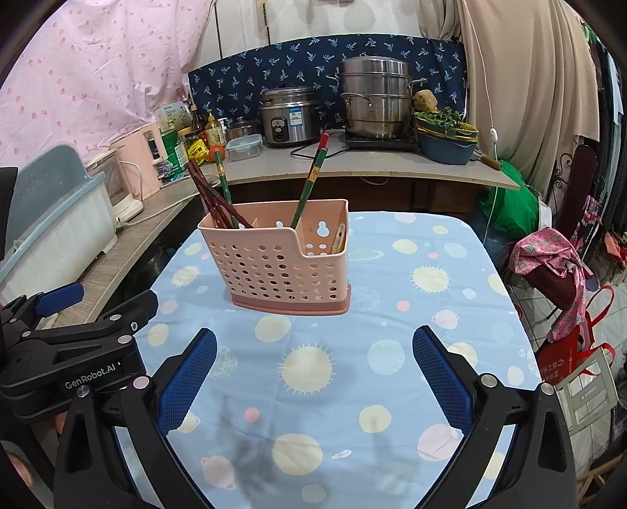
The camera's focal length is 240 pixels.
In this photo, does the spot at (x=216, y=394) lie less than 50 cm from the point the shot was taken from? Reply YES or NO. YES
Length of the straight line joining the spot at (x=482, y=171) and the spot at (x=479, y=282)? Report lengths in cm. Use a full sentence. As the crow flies, the spot at (x=482, y=171) to the spot at (x=479, y=282) is 59.2 cm.
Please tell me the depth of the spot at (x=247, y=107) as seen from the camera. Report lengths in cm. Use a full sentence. The spot at (x=247, y=107) has a depth from the camera of 107.8 cm.
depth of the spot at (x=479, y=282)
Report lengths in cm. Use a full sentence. Looking through the camera, the spot at (x=479, y=282) is about 34.5 cm away.
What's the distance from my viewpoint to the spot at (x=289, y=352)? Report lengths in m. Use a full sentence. From the viewpoint of this photo, the spot at (x=289, y=352) is 0.299 m away.
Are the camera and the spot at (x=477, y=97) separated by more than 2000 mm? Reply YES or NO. NO
